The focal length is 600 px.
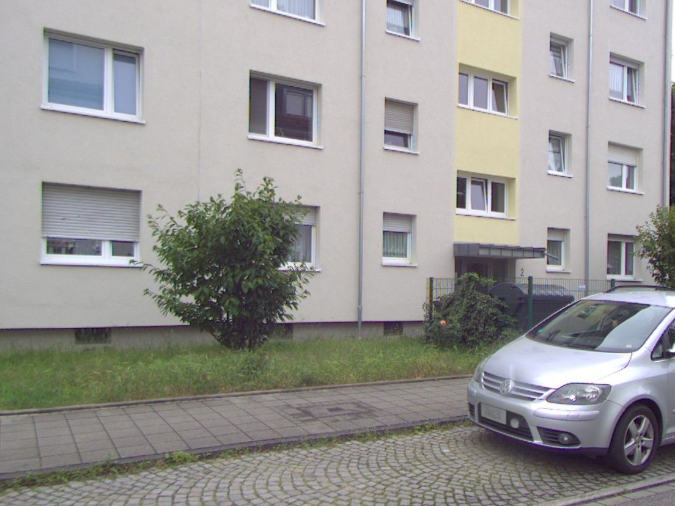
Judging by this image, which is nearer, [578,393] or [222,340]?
[578,393]

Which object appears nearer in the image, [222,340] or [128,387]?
[128,387]

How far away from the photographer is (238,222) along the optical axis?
9357 millimetres

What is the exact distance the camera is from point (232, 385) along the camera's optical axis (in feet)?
25.2

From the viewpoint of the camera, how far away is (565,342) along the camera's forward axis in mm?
5816

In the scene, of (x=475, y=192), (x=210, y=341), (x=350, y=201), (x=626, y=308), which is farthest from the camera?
(x=475, y=192)

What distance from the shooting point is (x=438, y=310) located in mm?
11851

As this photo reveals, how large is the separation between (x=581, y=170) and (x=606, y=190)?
4.19ft

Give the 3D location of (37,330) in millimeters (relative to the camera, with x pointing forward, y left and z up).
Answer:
(11292, 5534, -1378)

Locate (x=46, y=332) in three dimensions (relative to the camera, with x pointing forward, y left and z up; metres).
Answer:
(11.40, 5.43, -1.43)

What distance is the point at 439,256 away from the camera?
15.6m

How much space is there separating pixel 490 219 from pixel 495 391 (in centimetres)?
1147

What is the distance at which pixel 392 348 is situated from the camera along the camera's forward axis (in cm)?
980

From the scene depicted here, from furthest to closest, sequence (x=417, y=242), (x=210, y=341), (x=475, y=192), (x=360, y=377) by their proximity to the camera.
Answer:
(x=475, y=192) → (x=417, y=242) → (x=210, y=341) → (x=360, y=377)

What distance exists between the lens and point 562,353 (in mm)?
5535

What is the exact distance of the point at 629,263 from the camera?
1969 centimetres

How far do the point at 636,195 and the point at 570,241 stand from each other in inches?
139

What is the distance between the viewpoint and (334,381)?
27.1 feet

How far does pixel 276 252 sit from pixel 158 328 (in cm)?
383

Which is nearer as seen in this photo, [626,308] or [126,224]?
[626,308]

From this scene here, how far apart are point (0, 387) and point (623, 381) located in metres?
6.60

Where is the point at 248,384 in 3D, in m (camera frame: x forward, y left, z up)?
(7.77, 1.14, -1.64)

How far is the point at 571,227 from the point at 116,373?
47.9 feet
